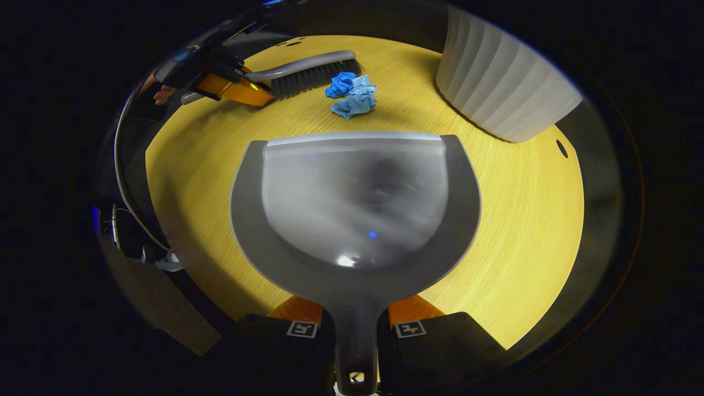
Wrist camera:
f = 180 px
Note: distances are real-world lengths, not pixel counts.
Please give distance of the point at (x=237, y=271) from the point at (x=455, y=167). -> Around 0.259 m
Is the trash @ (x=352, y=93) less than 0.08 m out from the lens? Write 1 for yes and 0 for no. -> 0
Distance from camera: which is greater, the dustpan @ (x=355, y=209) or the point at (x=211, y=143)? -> The point at (x=211, y=143)
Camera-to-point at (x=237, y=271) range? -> Around 0.150 m
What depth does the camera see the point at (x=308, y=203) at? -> Around 0.156 m
